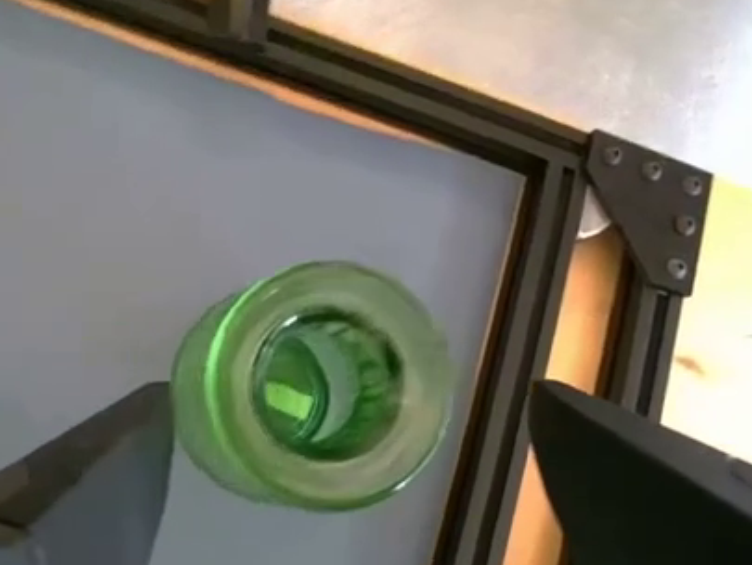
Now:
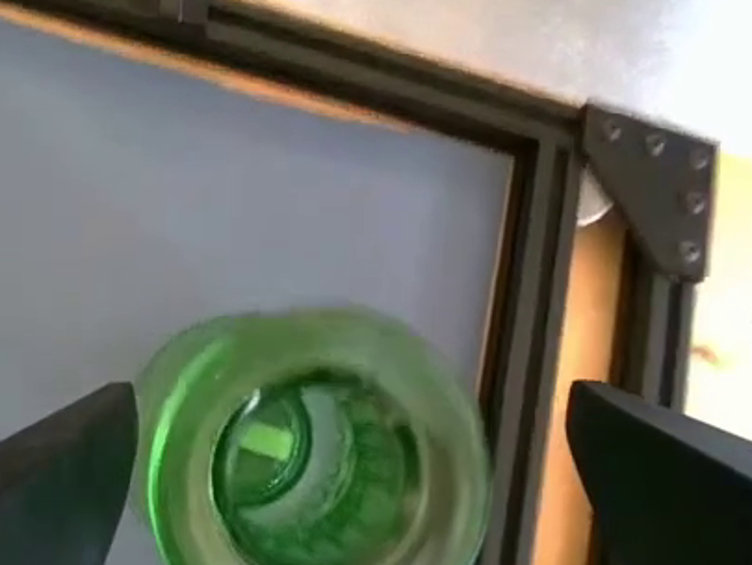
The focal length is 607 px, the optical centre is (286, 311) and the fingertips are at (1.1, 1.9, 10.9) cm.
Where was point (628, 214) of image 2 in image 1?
[625, 232]
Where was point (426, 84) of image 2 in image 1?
[453, 106]
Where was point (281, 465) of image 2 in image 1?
[303, 421]
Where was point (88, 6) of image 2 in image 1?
[166, 25]
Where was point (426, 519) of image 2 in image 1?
[404, 412]
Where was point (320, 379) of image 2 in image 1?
[328, 319]
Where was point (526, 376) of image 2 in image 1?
[520, 365]
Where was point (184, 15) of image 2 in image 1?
[248, 36]
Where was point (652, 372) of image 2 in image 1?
[635, 373]
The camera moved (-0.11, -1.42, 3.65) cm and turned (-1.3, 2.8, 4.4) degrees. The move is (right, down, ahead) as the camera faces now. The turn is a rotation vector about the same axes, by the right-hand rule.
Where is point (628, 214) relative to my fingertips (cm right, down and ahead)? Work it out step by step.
Same point in image 1: (625, 232)
Lens distortion: small
Without the rotation = (625, 232) rotated by (1.3, -2.8, -4.4) degrees = (581, 196)
Disparity in x = 581 - 628 = -47 px
Pixels from centre = 581 - 286 = 295 px
Depth = (focal length × move right - pixels from centre × move ahead) / disparity = (607 × (-0.11) - 295 × 3.65) / (-47) = (-66.77 - 1076.75) / (-47) = -1143.52 / (-47) = 24.3 cm
Right of the camera = (x - centre x) × depth / focal length = (628 - 286) × 24.3 / 607 = 13.7 cm
Down from the camera = (y - centre y) × depth / focal length = (214 - 311) × 24.3 / 607 = -3.9 cm
From the fingertips = (right, down, depth) - fingertips = (13.7, -3.9, 24.3) - (1.1, 1.9, 10.9) = (12.6, -5.8, 13.4) cm
Would the fingertips close on that exact spot? no
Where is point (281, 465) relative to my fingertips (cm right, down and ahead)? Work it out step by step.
Same point in image 1: (303, 421)
Lens distortion: small
Without the rotation = (303, 421) rotated by (1.3, -2.8, -4.4) degrees = (281, 406)
Disparity in y = 406 - 465 = -59 px
Pixels from centre = 406 - 311 = 95 px
Depth = (focal length × move down - pixels from centre × move ahead) / disparity = (607 × (-1.42) - 95 × 3.65) / (-59) = (-861.94 - 346.75) / (-59) = -1208.69 / (-59) = 20.5 cm
Right of the camera = (x - centre x) × depth / focal length = (281 - 286) × 20.5 / 607 = -0.2 cm
Down from the camera = (y - centre y) × depth / focal length = (465 - 311) × 20.5 / 607 = 5.2 cm
From the fingertips = (right, down, depth) - fingertips = (-0.2, 5.2, 20.5) - (1.1, 1.9, 10.9) = (-1.3, 3.3, 9.6) cm
Would the fingertips close on that exact spot? no
